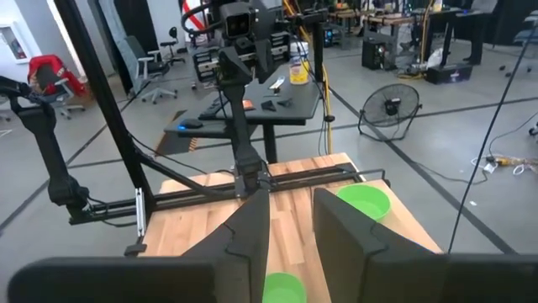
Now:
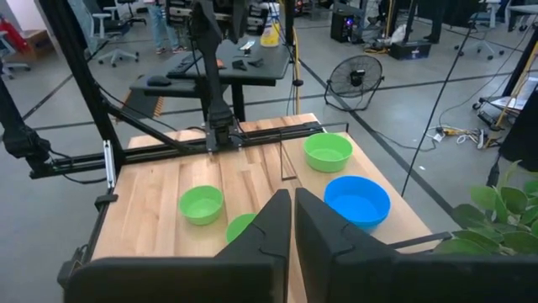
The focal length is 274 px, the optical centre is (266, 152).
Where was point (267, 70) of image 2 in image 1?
[297, 110]
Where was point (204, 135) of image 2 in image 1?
[233, 178]
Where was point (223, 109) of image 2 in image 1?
[250, 155]
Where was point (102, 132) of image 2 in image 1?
[134, 180]
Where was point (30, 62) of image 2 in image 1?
[85, 103]
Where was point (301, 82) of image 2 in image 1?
[332, 118]
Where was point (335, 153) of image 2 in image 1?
[373, 207]
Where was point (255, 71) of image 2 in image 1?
[285, 111]
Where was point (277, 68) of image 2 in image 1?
[307, 107]
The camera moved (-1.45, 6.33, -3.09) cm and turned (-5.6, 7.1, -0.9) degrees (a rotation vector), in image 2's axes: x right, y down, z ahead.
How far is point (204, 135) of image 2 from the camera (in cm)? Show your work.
Match in image 1: (233, 178)
Lens distortion: small
Corrected for the turn = (233, 178) rotated by (5.6, -7.1, 0.9) degrees = (198, 151)
Shift in y = 151 − 135 = 16 px
Pixels from centre = 151 − 152 = -1 px
Depth = (focal length × move down − pixels from centre × move ahead) ÷ shift = (274 × 6.33 − (-1) × (-3.09)) ÷ 16 = (1734.42 − 3.09) ÷ 16 = 1731.33 ÷ 16 = 108.2 cm
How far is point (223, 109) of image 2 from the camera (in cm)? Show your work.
Match in image 1: (250, 155)
Lens distortion: small
Corrected for the turn = (250, 155) rotated by (5.6, -7.1, 0.9) degrees = (216, 127)
Shift in y = 127 − 109 = 18 px
Pixels from centre = 127 − 152 = -25 px
Depth = (focal length × move down − pixels from centre × move ahead) ÷ shift = (274 × 6.33 − (-25) × (-3.09)) ÷ 18 = (1734.42 − 77.25) ÷ 18 = 1657.17 ÷ 18 = 92.1 cm
